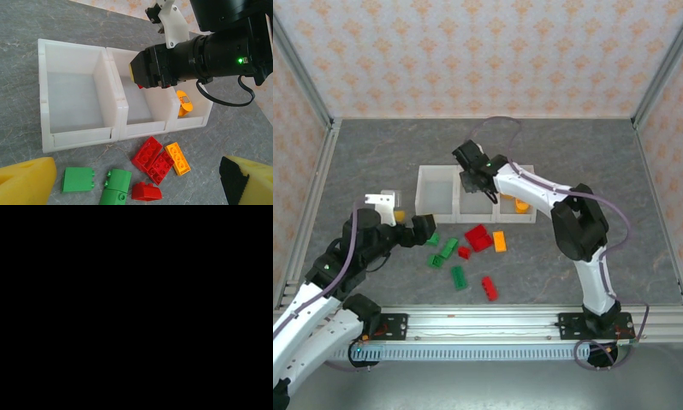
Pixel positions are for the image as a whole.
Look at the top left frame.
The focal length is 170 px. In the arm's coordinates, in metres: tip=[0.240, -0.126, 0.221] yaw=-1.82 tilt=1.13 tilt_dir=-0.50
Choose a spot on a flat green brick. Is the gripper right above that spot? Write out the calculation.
Flat green brick: pixel (77, 179)
Going straight down, the gripper lands at: (73, 200)
Gap right in the image ≈ -0.004 m
Gap up in the image ≈ 0.024 m
Image right, in the arm's axes = (cos(yaw), sin(yaw)) = (cos(-1.82), sin(-1.82)) = (-0.247, -0.969)
Image up, in the arm's axes = (-sin(yaw), cos(yaw)) = (0.969, -0.247)
Move = gap right × image right + gap up × image up = -0.004 × (-0.247, -0.969) + 0.024 × (0.969, -0.247) = (0.024, -0.002) m
New position = tip + move = (0.240, -0.126) + (0.024, -0.002) = (0.264, -0.128) m
Distance to move = √(0.024² + (-0.002)²) = 0.024 m
Lined up (within 0.02 m)? 0.024 ≥ 0.02, so no
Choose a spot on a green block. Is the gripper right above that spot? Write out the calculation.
Green block: pixel (115, 188)
Going straight down, the gripper lands at: (73, 200)
Gap right in the image ≈ 0.056 m
Gap up in the image ≈ 0.017 m
Image right, in the arm's axes = (cos(yaw), sin(yaw)) = (cos(-1.82), sin(-1.82)) = (-0.247, -0.969)
Image up, in the arm's axes = (-sin(yaw), cos(yaw)) = (0.969, -0.247)
Move = gap right × image right + gap up × image up = 0.056 × (-0.247, -0.969) + 0.017 × (0.969, -0.247) = (0.003, -0.058) m
New position = tip + move = (0.240, -0.126) + (0.003, -0.058) = (0.243, -0.184) m
Distance to move = √(0.003² + (-0.058)²) = 0.058 m
Lined up (within 0.02 m)? 0.058 ≥ 0.02, so no
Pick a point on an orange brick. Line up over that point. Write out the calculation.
Orange brick: pixel (178, 159)
Going straight down, the gripper lands at: (73, 200)
Gap right in the image ≈ 0.198 m
Gap up in the image ≈ 0.085 m
Image right, in the arm's axes = (cos(yaw), sin(yaw)) = (cos(-1.82), sin(-1.82)) = (-0.247, -0.969)
Image up, in the arm's axes = (-sin(yaw), cos(yaw)) = (0.969, -0.247)
Move = gap right × image right + gap up × image up = 0.198 × (-0.247, -0.969) + 0.085 × (0.969, -0.247) = (0.033, -0.213) m
New position = tip + move = (0.240, -0.126) + (0.033, -0.213) = (0.273, -0.339) m
Distance to move = √(0.033² + (-0.213)²) = 0.216 m
Lined up already (within 0.02 m)? 0.216 ≥ 0.02, so no
